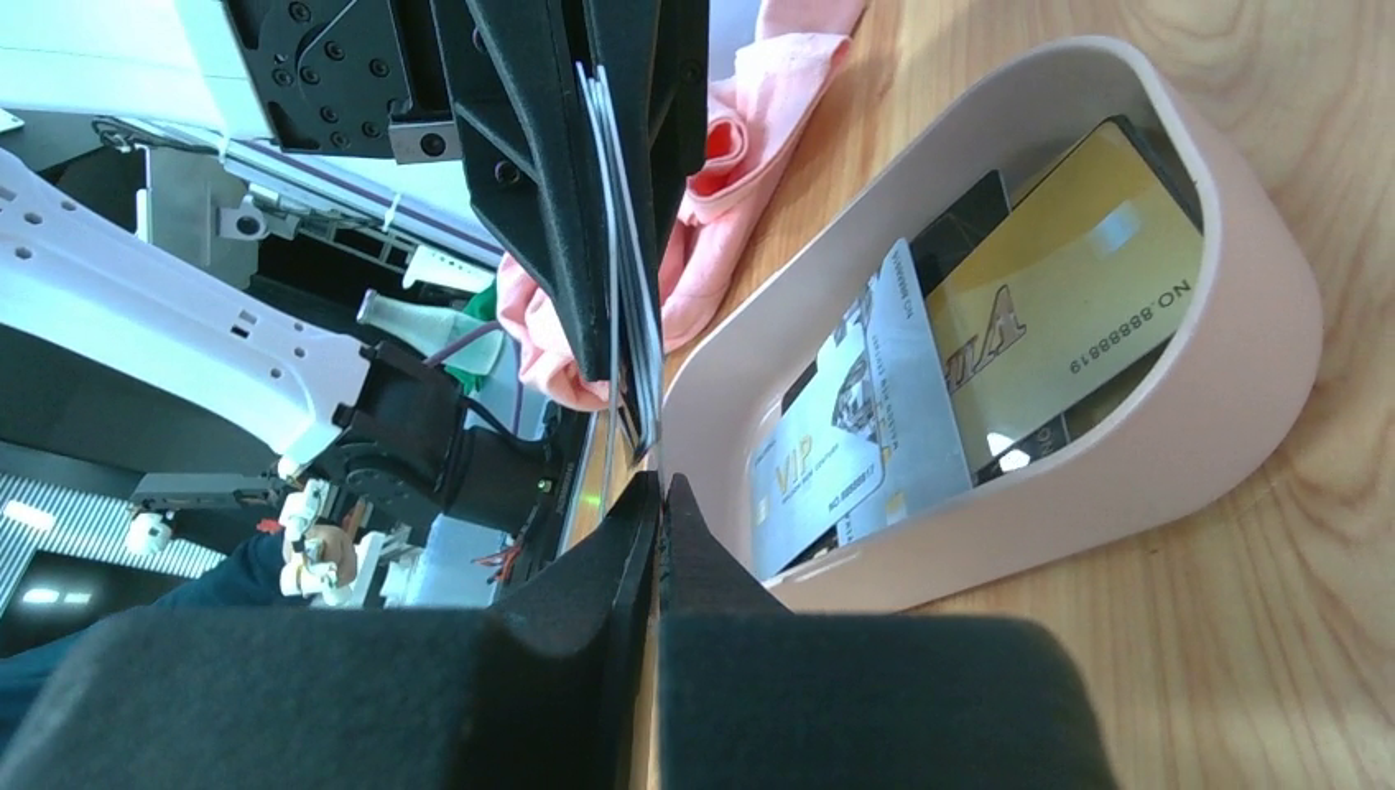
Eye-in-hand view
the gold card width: 2.3 inches.
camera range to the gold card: 5.6 inches.
